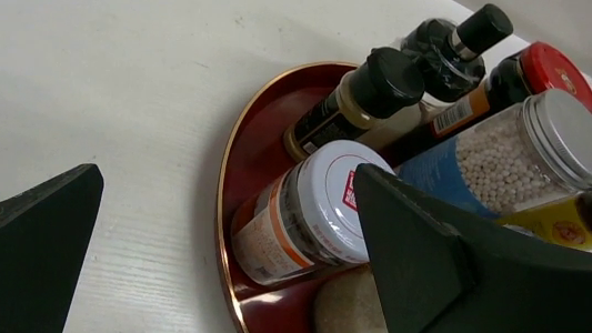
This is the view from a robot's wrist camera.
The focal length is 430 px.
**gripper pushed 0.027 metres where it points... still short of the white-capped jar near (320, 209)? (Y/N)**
N

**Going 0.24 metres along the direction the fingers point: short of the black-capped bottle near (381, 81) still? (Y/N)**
N

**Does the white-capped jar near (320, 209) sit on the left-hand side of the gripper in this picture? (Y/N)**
N

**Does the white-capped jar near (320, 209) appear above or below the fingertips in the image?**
below

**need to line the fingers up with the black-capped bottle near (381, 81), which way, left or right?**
right

